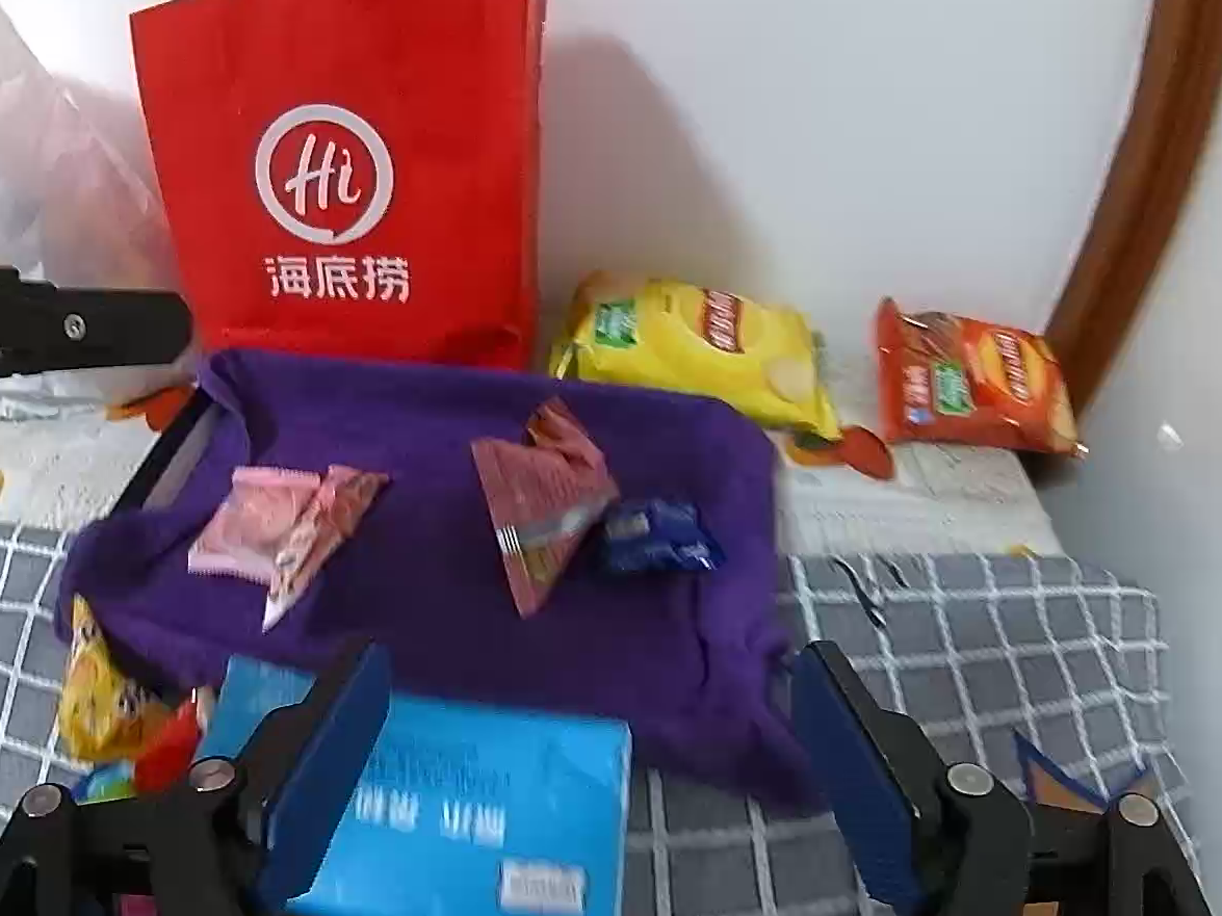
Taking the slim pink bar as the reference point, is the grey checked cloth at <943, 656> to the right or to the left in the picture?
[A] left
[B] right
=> B
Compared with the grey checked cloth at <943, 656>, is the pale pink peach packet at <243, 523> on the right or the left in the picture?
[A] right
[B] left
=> B
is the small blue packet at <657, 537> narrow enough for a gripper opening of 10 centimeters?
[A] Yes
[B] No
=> A
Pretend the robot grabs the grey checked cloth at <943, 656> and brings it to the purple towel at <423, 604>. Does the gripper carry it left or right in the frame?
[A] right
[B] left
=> B
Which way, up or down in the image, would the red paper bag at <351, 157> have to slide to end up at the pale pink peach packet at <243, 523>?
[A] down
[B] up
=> A
